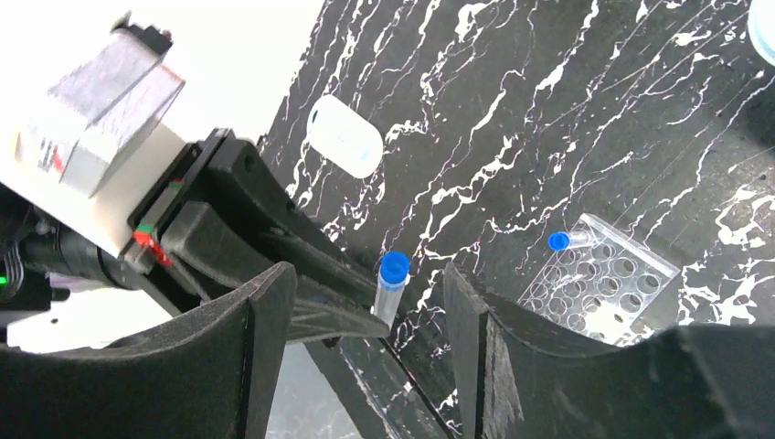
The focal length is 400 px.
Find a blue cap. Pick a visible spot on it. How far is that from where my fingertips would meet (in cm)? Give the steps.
Where the fingertips would meet: pixel (367, 270), depth ~ 14.9 cm
Blue cap: pixel (394, 269), depth ~ 17.7 cm
Ahead = object depth - fingertip depth = 17.7 - 14.9 = 2.8 cm
Right of the fingertips ~ 1.1 cm
Down from the fingertips ~ 0.3 cm
Distance = sqrt(ahead**2 + right**2 + down**2) = sqrt(2.8**2 + 1.1**2 + 0.3**2) = 3.0 cm
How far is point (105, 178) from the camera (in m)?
0.13
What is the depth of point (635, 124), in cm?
31.9
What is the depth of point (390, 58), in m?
0.50
